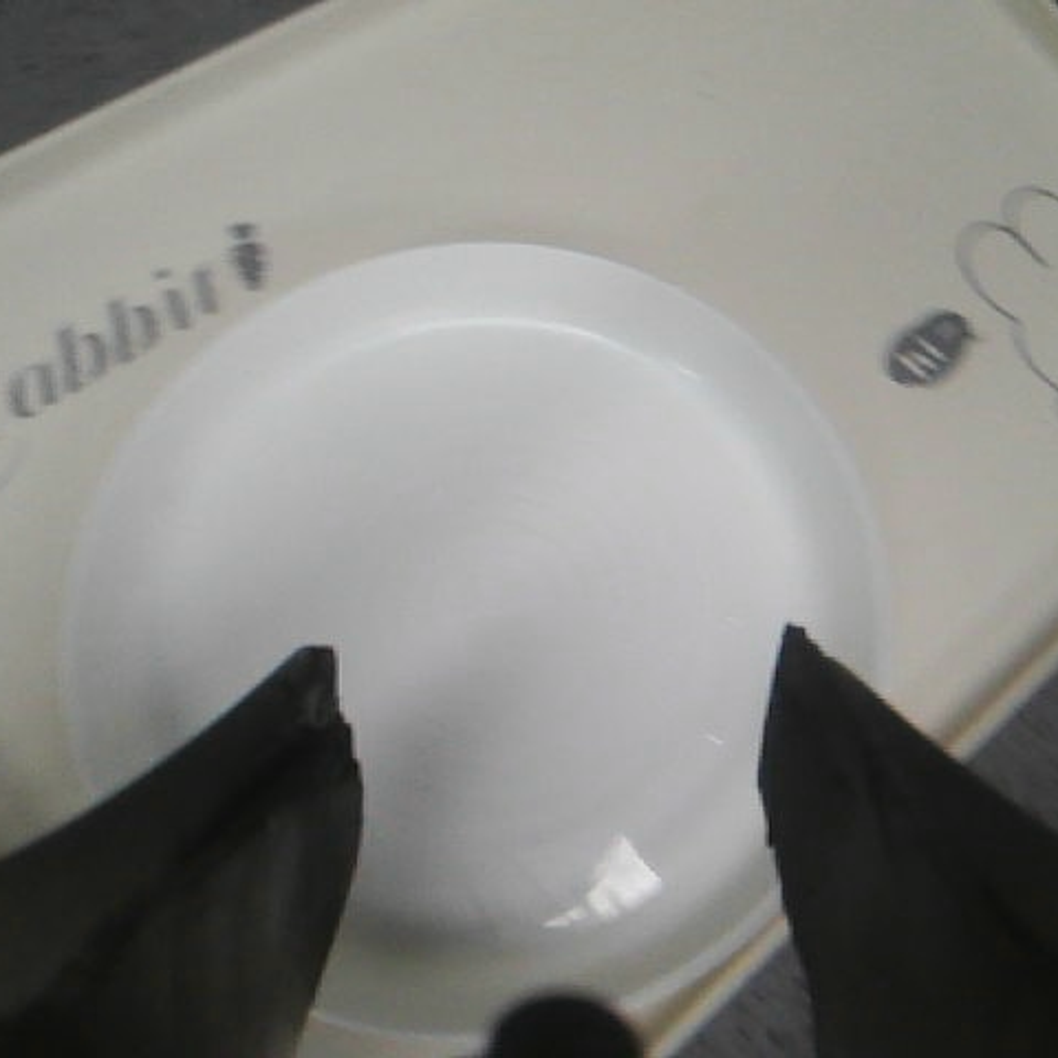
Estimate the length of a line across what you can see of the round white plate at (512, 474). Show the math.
True size: about 18.2 cm
Edges: (214, 346), (769, 916)
Apparent size = sqrt((769 - 214)^2 + (916 - 346)^2) = 796 px
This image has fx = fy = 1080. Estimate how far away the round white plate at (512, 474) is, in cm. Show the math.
Depth = focal length * true size / apparent size = 1080 * 18.2 / 796 = 24.7 cm
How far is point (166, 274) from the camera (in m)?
0.273
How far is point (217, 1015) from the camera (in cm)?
8.1
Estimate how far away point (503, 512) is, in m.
0.269
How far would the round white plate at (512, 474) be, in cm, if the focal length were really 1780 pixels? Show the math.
Depth = focal length * true size / apparent size = 1780 * 18.2 / 796 = 40.7 cm
